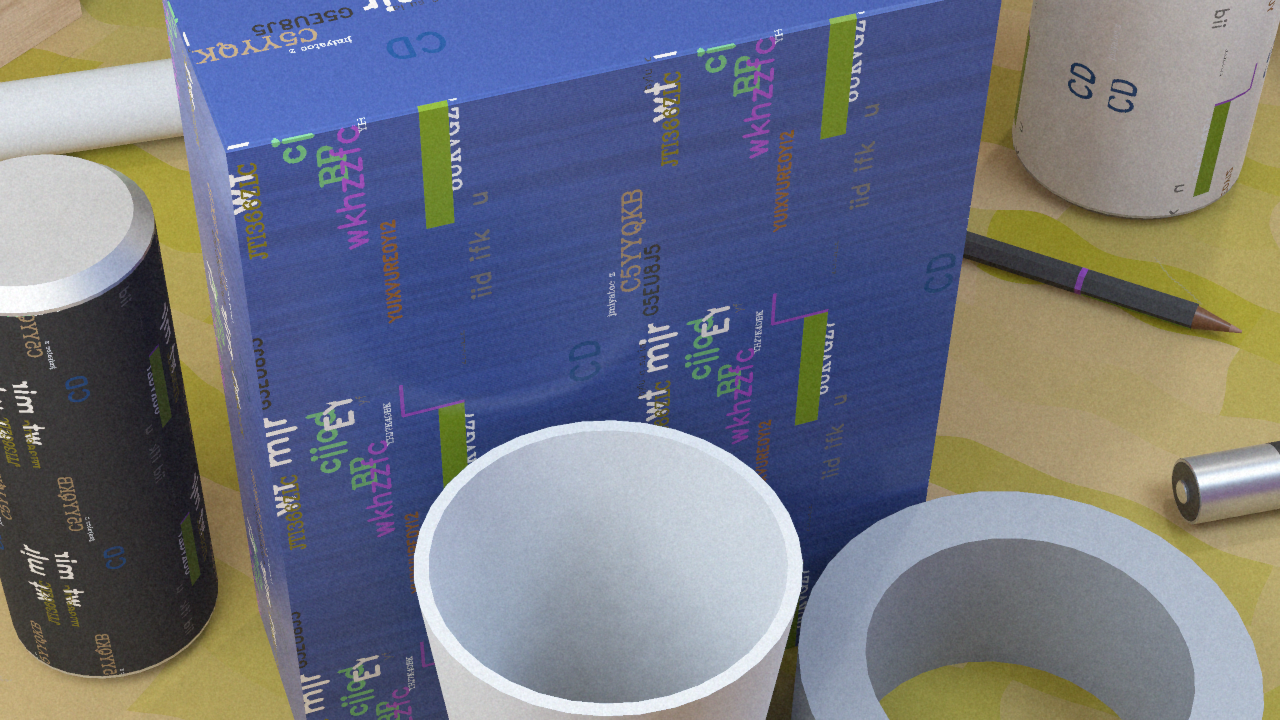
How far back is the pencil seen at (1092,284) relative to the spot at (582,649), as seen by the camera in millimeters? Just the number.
151
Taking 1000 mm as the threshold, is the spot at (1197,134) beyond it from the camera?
No
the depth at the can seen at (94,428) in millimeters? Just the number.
517
